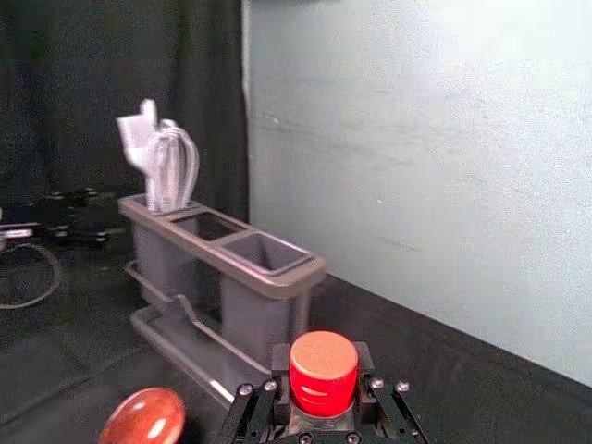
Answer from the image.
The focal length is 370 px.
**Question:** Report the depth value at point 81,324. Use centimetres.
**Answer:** 43.6 cm

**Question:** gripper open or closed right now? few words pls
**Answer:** closed around something

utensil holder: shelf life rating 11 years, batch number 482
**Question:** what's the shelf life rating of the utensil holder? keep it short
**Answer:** 11 years

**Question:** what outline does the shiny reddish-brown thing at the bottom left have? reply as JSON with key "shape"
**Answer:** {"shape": "oval"}

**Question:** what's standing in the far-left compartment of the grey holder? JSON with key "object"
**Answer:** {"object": "white kitchen utensils, including a whisk"}

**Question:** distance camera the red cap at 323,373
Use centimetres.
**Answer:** 12.4 cm

